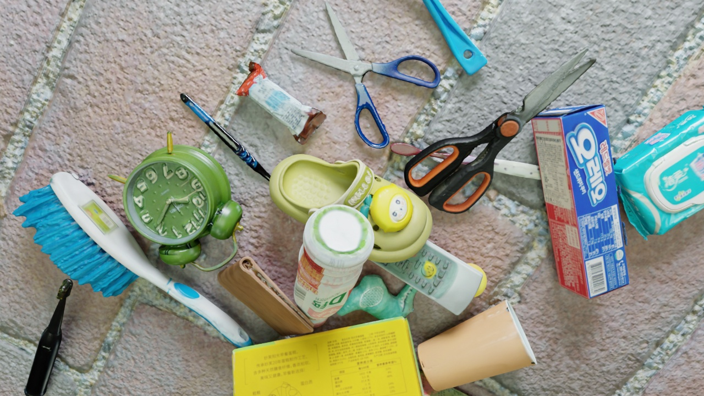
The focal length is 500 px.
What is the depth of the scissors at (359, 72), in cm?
56.3
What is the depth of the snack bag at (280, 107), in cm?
56.8
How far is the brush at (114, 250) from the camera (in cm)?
60.9
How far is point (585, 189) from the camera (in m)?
0.52
